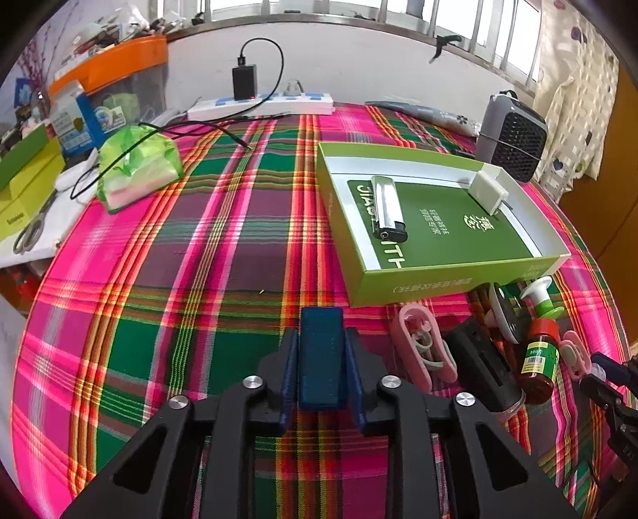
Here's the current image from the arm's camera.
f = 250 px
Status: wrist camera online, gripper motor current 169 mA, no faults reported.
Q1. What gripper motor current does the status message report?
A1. The reported gripper motor current is 169 mA.

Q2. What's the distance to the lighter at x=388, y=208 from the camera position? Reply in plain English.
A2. Approximately 18.2 centimetres.

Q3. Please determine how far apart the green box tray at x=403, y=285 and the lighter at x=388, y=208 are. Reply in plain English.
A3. Looks like 8.0 centimetres.

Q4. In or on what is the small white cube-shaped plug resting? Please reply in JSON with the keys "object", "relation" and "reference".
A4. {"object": "white cube-shaped plug", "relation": "in", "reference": "green box tray"}

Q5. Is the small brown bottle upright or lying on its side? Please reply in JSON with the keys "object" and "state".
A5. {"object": "small brown bottle", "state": "upright"}

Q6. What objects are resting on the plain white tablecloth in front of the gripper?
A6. The tablecloth is multicoloured plaid, not white.

